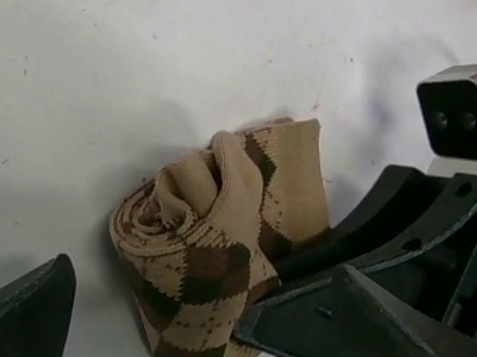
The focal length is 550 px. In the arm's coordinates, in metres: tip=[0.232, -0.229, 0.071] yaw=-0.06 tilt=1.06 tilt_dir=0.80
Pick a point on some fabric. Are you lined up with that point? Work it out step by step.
Fabric: pixel (199, 234)
Going straight down, the gripper lands at: (71, 241)
Offset right in the picture: about 0.021 m
Offset up in the picture: about 0.005 m
Picture right, in the arm's axes = (cos(yaw), sin(yaw)) = (cos(-0.06), sin(-0.06)) = (0.998, -0.060)
Picture up, in the arm's axes = (-sin(yaw), cos(yaw)) = (0.060, 0.998)
Move = offset right * picture right + offset up * picture up = 0.021 * (0.998, -0.060) + 0.005 * (0.060, 0.998) = (0.021, 0.004) m
Goal = tip + move = (0.232, -0.229) + (0.021, 0.004) = (0.253, -0.225) m
Length of the move = sqrt(0.021^2 + 0.004^2) = 0.021 m
Lined up (within 0.02 m)? 0.021 >= 0.02, so no
